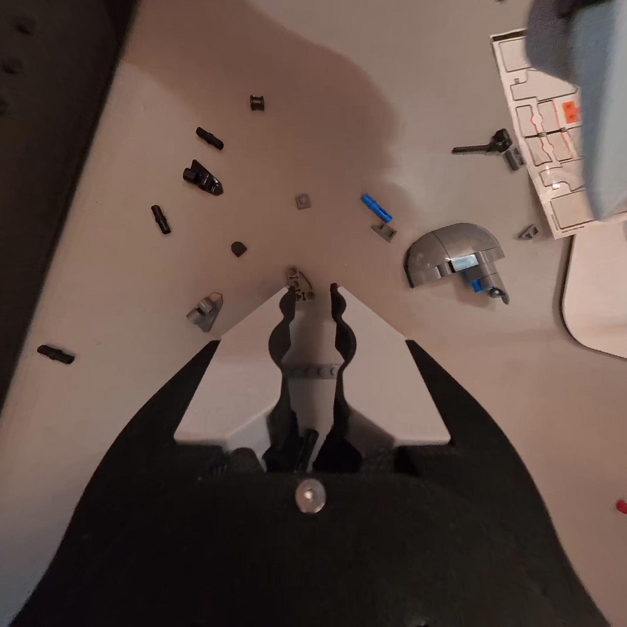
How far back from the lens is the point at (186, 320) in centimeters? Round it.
approximately 16cm
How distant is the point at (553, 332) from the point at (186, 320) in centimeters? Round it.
approximately 25cm
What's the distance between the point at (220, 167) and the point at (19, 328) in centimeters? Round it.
approximately 14cm
